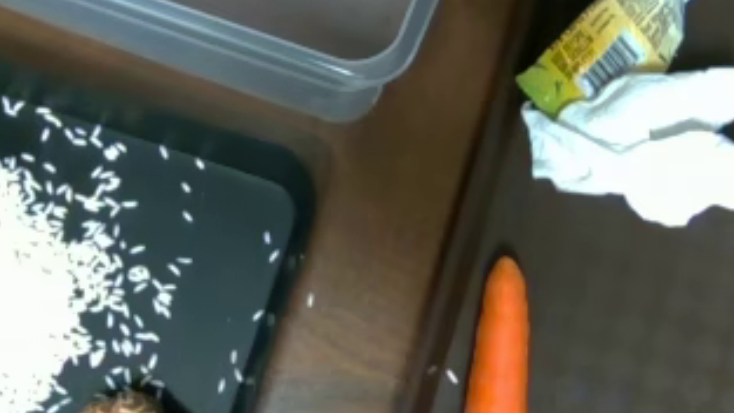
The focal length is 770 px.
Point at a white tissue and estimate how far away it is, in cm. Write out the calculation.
Location: (634, 146)
Edge pixels: (671, 74), (703, 207)
Apparent size = sqrt((703 - 671)**2 + (207 - 74)**2) = 137 px
True size ~ 5.9 cm
Distance = focal length * true size / apparent size = 770 * 5.9 / 137 = 33.2 cm
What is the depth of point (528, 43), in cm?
36.5
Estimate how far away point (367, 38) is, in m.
0.369
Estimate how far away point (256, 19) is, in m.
0.374
